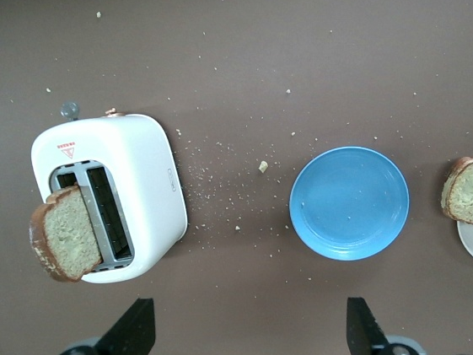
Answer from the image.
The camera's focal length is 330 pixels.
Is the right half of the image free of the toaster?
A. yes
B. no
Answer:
A
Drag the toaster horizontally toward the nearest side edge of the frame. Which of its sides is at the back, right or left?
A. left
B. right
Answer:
B
